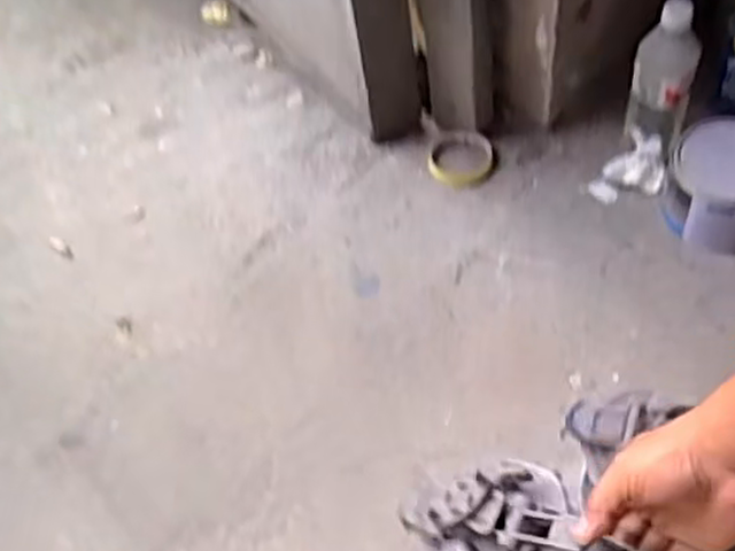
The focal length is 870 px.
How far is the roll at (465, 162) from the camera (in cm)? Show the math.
Edge pixels: (426, 160), (496, 160)
True span ≈ 9.1 cm
Apparent span = 496 − 426 = 70 px
Distance = focal length × true span ÷ apparent span = 870 × 9.1 ÷ 70 = 113.1 cm
